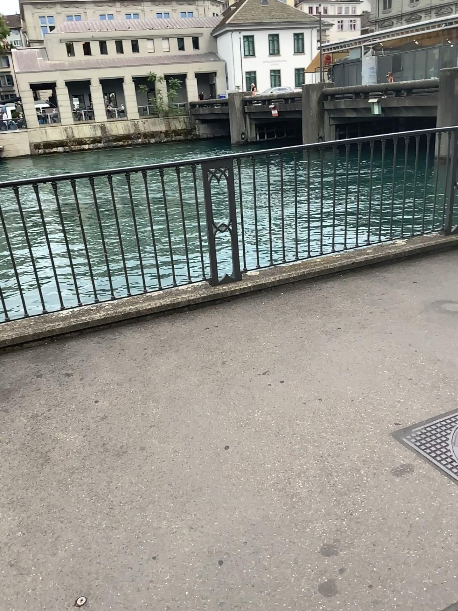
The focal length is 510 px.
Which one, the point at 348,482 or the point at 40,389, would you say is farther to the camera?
the point at 40,389

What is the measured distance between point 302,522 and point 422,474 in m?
0.56

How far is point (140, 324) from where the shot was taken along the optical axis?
12.6 ft

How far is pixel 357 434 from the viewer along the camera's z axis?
2402mm

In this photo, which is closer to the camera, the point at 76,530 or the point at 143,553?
the point at 143,553

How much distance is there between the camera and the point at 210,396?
2.83 meters

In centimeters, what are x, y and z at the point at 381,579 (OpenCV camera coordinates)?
(50, 92, 167)

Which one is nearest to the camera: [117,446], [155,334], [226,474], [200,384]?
[226,474]

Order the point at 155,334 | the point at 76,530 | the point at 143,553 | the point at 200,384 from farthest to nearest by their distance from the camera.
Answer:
the point at 155,334
the point at 200,384
the point at 76,530
the point at 143,553

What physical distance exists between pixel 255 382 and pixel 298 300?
1.27 metres

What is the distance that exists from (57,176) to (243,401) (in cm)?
203

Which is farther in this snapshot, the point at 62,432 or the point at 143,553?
the point at 62,432

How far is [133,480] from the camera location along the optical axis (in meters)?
2.24

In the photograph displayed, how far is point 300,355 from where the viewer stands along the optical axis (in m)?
3.19

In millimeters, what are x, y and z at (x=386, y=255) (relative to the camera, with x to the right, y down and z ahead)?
(1503, -412, 4820)

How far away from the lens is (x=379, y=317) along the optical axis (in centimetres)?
363

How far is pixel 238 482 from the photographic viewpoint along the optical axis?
7.10 feet

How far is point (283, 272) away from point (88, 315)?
1.74m

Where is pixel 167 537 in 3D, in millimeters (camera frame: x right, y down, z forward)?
(-230, 900, 1921)

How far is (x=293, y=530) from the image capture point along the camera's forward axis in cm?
189

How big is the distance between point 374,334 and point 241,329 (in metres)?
0.92

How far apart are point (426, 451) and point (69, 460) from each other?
163 cm

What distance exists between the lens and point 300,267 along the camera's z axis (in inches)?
181
